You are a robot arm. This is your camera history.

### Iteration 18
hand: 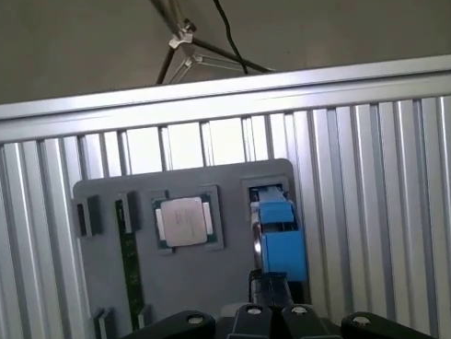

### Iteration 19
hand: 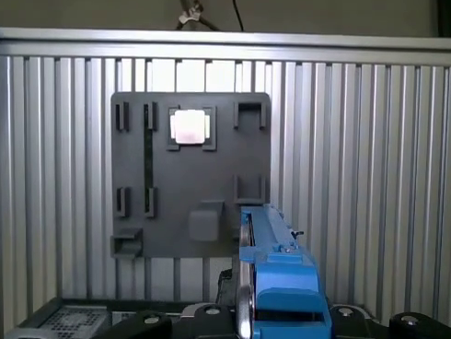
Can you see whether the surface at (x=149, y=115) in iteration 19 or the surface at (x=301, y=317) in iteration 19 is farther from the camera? The surface at (x=149, y=115) in iteration 19.
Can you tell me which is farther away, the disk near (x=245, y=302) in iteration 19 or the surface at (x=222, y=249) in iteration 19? The surface at (x=222, y=249) in iteration 19.
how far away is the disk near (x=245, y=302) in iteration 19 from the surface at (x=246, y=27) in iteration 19 About 50.6 inches.
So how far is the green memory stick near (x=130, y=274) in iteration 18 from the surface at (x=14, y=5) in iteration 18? About 51.6 inches.
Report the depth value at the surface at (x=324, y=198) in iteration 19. About 19.0 inches.
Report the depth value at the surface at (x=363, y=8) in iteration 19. About 50.3 inches.
